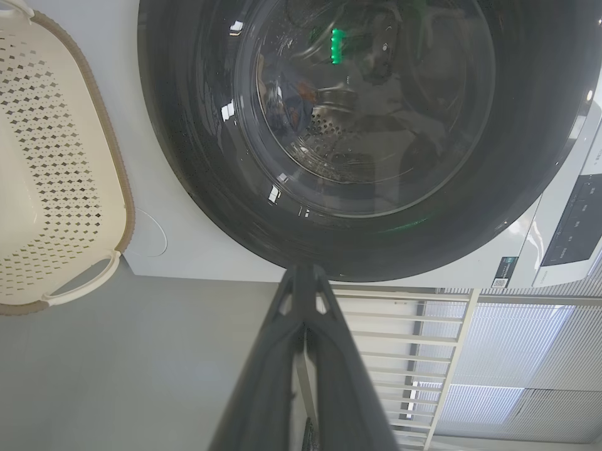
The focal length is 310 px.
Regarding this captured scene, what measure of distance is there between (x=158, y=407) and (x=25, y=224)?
0.48m

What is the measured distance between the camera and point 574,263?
1.337 ft

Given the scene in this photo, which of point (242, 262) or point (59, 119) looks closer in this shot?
point (59, 119)

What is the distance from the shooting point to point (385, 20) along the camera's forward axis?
33.0 centimetres

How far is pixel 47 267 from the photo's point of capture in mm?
356

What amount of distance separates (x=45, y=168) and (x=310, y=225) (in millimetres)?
362

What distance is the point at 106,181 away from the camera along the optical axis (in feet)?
1.33

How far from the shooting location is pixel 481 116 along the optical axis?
0.33 meters

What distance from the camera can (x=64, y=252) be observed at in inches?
15.07

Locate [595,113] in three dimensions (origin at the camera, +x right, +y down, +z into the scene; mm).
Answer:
(312, -119, 292)

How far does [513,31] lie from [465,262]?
0.29 m

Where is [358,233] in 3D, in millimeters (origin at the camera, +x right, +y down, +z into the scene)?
(76, 12, 394)

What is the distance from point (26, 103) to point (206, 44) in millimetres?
254

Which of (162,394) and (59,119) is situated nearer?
(59,119)

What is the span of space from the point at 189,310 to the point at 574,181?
82.3 centimetres

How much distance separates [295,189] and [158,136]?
17.8 centimetres

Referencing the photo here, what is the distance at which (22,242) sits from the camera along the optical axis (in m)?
0.40

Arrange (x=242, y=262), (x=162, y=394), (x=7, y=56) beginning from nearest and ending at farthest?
(x=7, y=56)
(x=242, y=262)
(x=162, y=394)

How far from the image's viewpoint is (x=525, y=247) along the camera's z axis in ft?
1.31

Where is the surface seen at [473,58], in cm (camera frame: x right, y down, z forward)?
(18.7, -18.1, 31.0)

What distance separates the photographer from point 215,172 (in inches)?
14.45

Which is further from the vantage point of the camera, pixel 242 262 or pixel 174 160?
pixel 242 262

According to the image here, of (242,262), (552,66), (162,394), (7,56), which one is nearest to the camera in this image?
(552,66)
